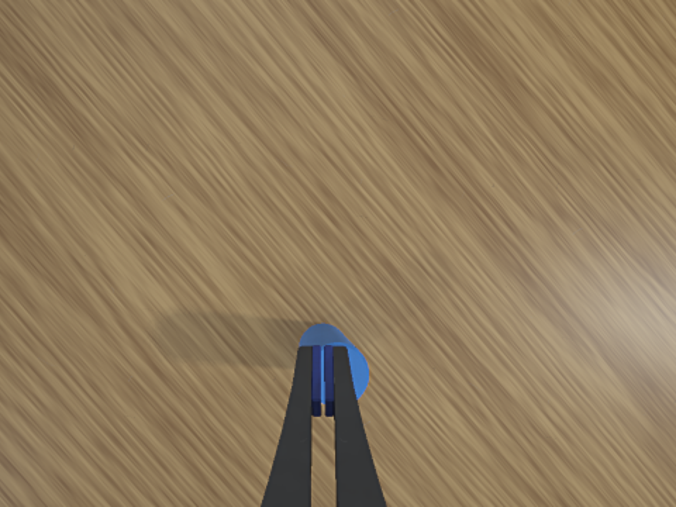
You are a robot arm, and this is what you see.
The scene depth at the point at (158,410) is 0.256 m.
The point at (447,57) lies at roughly 0.288 m from the camera.
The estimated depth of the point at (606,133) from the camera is 0.300 m.
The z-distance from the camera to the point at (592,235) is 0.297 m.
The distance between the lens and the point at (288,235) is 0.270 m.
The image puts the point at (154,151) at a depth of 0.261 m.
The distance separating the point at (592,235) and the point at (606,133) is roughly 0.069 m.
